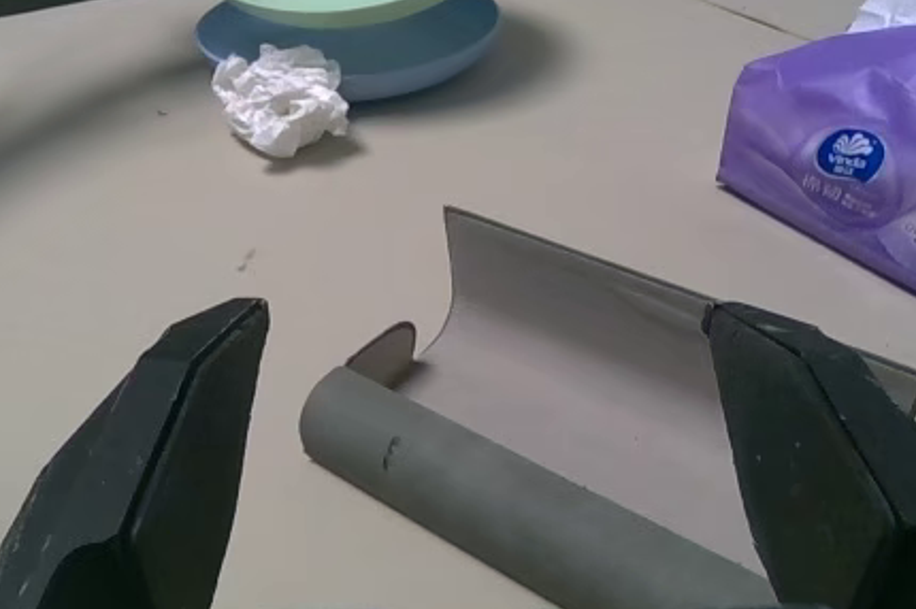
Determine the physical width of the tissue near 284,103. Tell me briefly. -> 6.4 centimetres
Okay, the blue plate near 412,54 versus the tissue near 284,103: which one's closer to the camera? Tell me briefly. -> It's the tissue.
